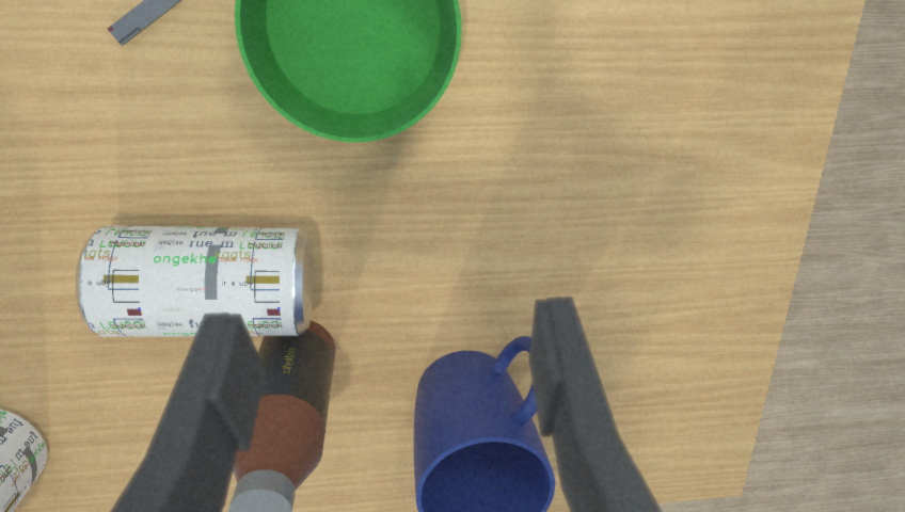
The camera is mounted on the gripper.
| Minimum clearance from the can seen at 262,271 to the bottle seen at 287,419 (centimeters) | 1.1 |
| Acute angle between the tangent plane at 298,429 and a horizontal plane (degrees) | 66 |
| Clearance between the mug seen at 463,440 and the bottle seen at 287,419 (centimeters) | 5.9 |
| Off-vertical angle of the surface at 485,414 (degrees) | 1 |
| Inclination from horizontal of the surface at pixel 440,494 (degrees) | 89 |
